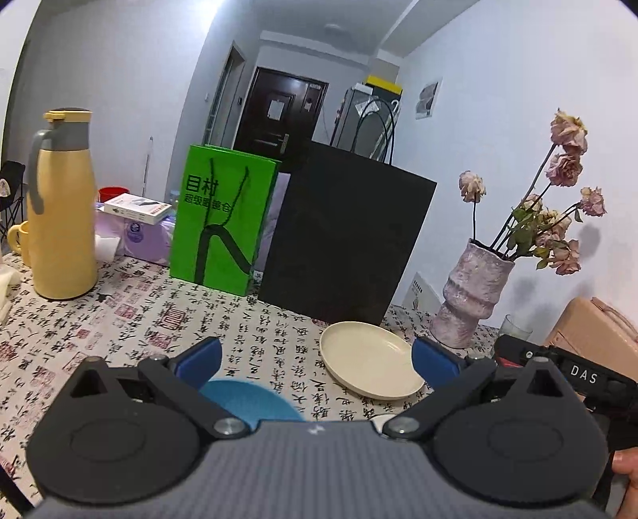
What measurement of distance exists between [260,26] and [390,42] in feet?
6.968

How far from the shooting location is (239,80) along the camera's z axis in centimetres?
375.1

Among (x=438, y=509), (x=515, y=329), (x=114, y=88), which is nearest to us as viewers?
(x=438, y=509)

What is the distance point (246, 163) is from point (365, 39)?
4058 millimetres

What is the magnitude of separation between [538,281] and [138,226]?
3.816 ft

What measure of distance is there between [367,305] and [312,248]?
0.528ft

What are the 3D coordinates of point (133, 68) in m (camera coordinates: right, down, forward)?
(-1.842, -1.976, 2.063)

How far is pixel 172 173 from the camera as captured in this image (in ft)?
8.682

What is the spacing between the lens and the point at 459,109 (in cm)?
156.9

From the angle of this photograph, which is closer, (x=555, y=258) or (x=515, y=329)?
(x=555, y=258)

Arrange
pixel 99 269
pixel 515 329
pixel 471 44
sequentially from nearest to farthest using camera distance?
pixel 99 269, pixel 515 329, pixel 471 44

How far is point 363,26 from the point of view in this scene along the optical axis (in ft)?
9.241

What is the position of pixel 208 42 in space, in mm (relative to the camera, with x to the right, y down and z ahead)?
(-1080, -2202, 2187)

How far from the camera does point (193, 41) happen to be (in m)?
2.057

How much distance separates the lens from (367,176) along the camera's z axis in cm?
52.1

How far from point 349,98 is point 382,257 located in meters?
2.913

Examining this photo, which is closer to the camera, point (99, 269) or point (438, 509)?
point (438, 509)

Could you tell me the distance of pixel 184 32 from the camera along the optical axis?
199.8 centimetres

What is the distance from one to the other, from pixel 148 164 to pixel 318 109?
3.081 meters

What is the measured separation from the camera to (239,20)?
258.9 cm

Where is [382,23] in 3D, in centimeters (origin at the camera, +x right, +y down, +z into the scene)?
(77.1, -284.5, 258.2)

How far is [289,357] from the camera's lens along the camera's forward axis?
48.7cm

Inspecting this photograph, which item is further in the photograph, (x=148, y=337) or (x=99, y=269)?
(x=99, y=269)
